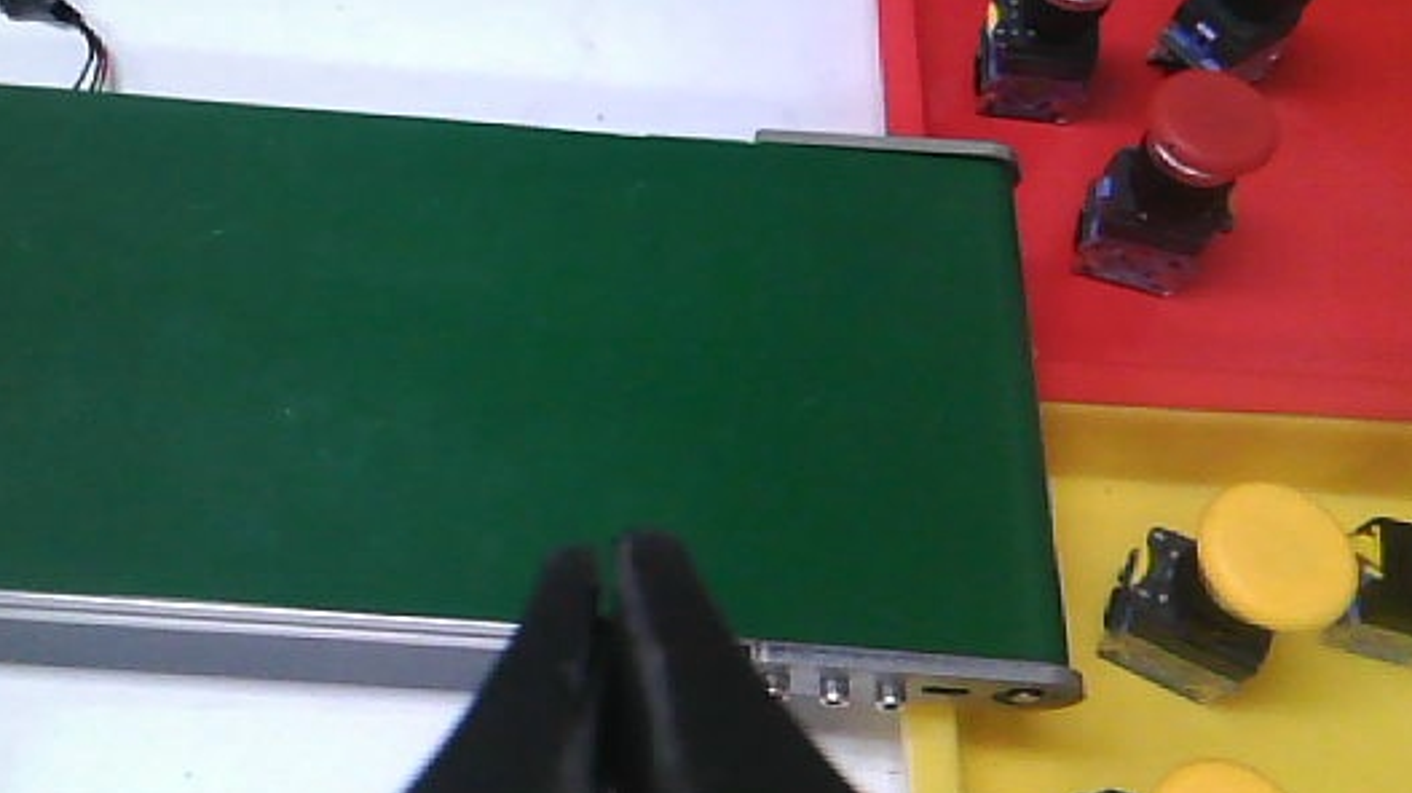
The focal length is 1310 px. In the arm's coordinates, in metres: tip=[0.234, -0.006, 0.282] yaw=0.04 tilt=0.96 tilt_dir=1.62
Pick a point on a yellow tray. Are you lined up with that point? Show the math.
Yellow tray: at (1365, 738)
Going straight down, the gripper lands: below the image
Gap right in the image: about 0.205 m
Gap up in the image: about 0.060 m
Image right, in the arm's axes = (cos(yaw), sin(yaw)) = (cos(0.04), sin(0.04)) = (0.999, 0.040)
Image up, in the arm's axes = (-sin(yaw), cos(yaw)) = (-0.040, 0.999)
Move = gap right * image right + gap up * image up = 0.205 * (0.999, 0.040) + 0.060 * (-0.040, 0.999) = (0.202, 0.068) m
New position = tip + move = (0.234, -0.006) + (0.202, 0.068) = (0.436, 0.062) m
Distance to move = sqrt(0.202^2 + 0.068^2) = 0.213 m
Lined up (within 0.02 m)? 0.213 >= 0.02, so no
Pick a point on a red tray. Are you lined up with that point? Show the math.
Red tray: at (1327, 309)
Going straight down, the gripper lands: below the image
Gap right in the image: about 0.237 m
Gap up in the image: about 0.199 m
Image right, in the arm's axes = (cos(yaw), sin(yaw)) = (cos(0.04), sin(0.04)) = (0.999, 0.040)
Image up, in the arm's axes = (-sin(yaw), cos(yaw)) = (-0.040, 0.999)
Move = gap right * image right + gap up * image up = 0.237 * (0.999, 0.040) + 0.199 * (-0.040, 0.999) = (0.229, 0.208) m
New position = tip + move = (0.234, -0.006) + (0.229, 0.208) = (0.463, 0.202) m
Distance to move = sqrt(0.229^2 + 0.208^2) = 0.309 m
Lined up (within 0.02 m)? 0.309 >= 0.02, so no
